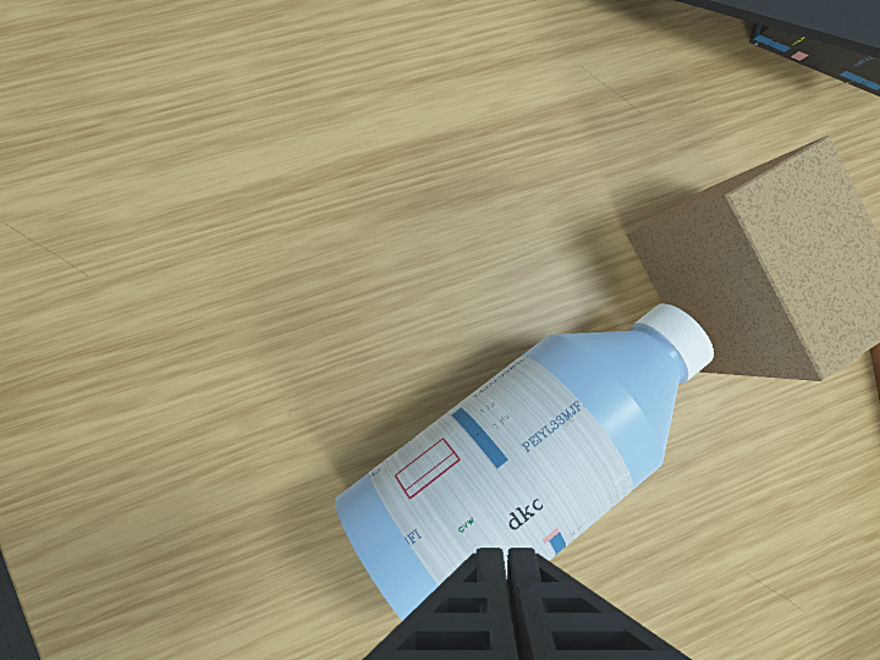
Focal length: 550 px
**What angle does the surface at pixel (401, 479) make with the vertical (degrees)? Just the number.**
31

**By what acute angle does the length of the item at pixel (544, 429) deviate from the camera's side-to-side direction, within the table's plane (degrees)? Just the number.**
36

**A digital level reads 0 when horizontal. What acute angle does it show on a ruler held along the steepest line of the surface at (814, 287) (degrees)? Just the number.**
0

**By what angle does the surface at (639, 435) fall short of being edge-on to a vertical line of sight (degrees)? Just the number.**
77

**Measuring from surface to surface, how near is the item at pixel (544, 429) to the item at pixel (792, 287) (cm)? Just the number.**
1.5

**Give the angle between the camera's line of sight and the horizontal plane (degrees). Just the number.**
80

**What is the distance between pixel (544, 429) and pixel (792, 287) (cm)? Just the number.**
9.9

